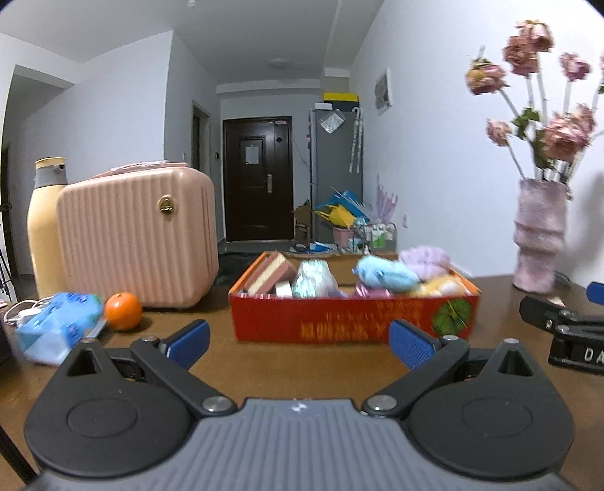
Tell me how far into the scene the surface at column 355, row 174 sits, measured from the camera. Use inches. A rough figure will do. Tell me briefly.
Approximately 117 inches.
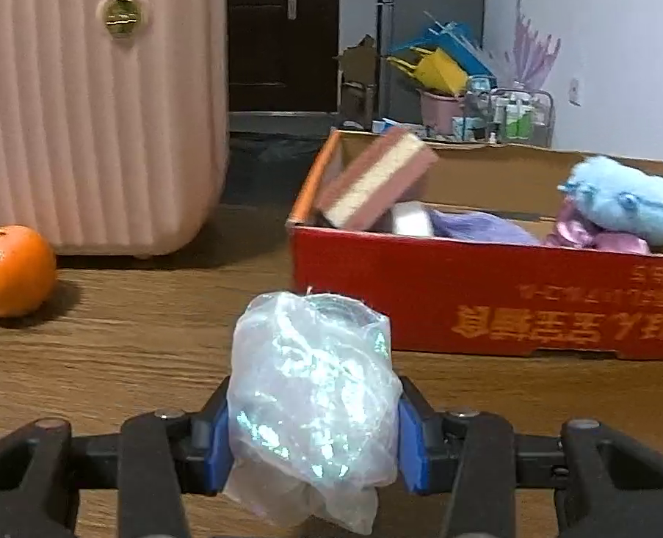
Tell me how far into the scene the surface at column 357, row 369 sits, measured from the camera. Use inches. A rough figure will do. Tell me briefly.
Approximately 5 inches.
